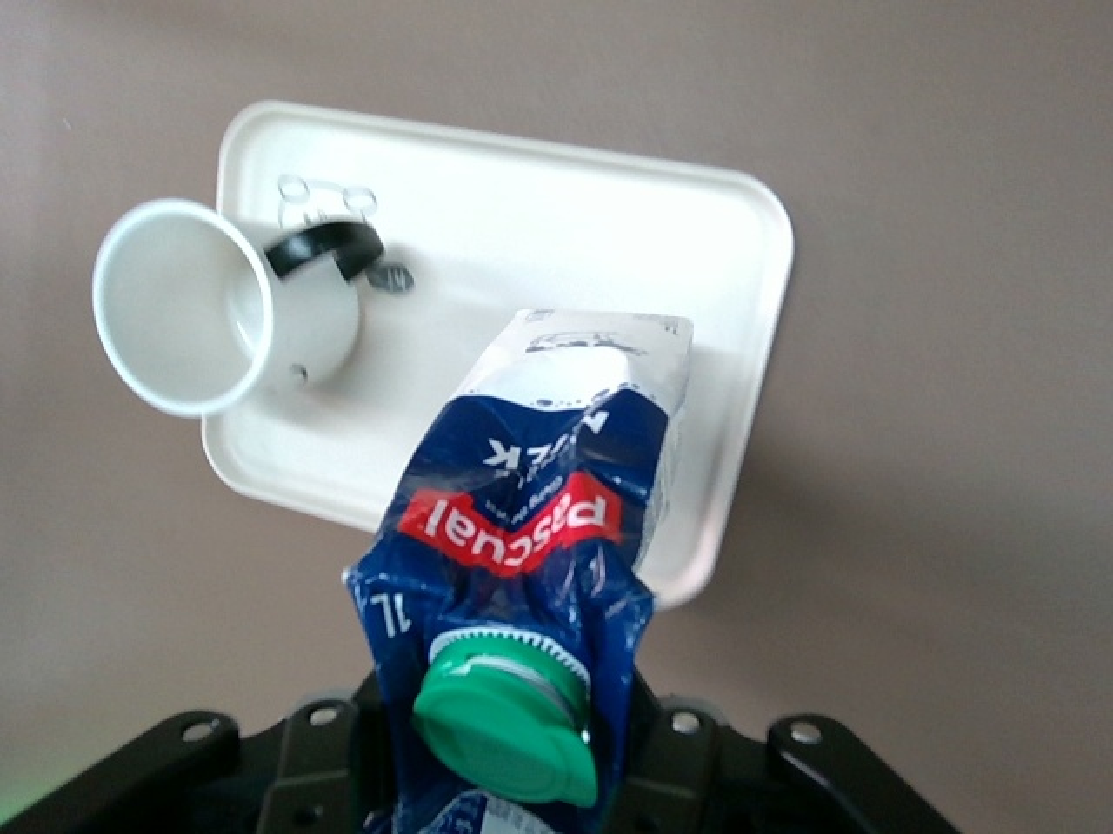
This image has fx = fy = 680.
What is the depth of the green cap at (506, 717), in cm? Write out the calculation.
Actual size ~ 3.1 cm
Edges: (422, 681), (590, 753)
Size in pixels = sqrt((590 - 422)**2 + (753 - 681)**2) = 183 px
Depth = focal length * actual size / size in pixels = 680 * 3.1 / 183 = 11.5 cm
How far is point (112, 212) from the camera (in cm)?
40.5
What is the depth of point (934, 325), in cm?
31.3
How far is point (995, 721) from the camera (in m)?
0.337
